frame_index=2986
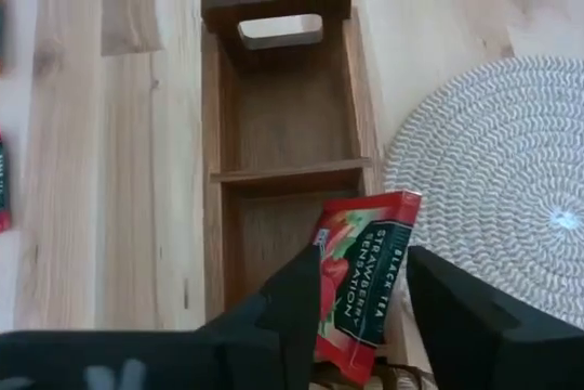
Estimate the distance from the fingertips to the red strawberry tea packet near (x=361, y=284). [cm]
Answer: 2.0
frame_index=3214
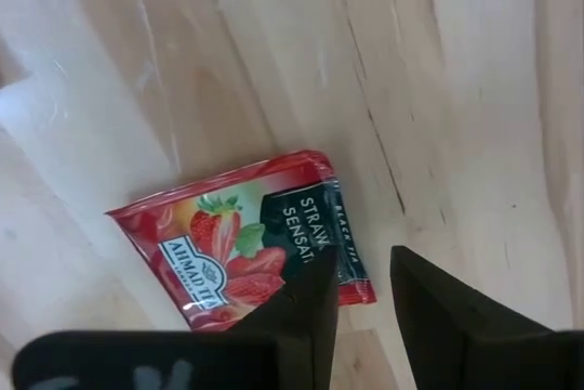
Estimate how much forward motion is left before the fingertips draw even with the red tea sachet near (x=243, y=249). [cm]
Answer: 1.1
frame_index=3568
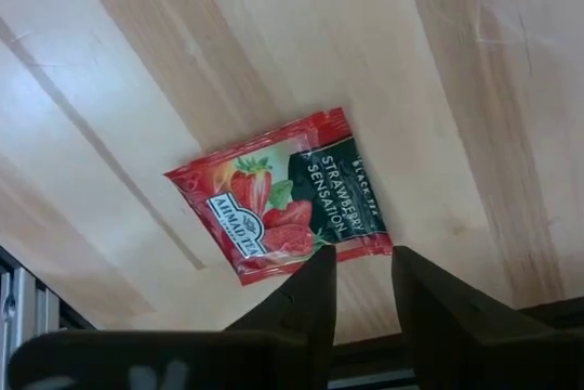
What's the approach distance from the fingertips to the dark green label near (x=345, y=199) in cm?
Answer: 3.2
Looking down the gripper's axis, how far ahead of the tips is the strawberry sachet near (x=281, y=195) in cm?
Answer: 3.6
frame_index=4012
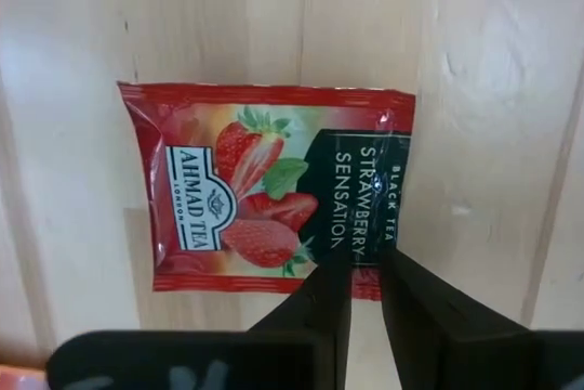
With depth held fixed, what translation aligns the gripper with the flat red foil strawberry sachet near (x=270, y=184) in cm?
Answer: left by 2.6, then up by 2.7
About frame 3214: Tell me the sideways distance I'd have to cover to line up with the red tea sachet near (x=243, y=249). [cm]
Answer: left by 4.0
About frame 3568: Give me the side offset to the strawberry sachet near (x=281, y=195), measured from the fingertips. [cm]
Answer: left by 3.0
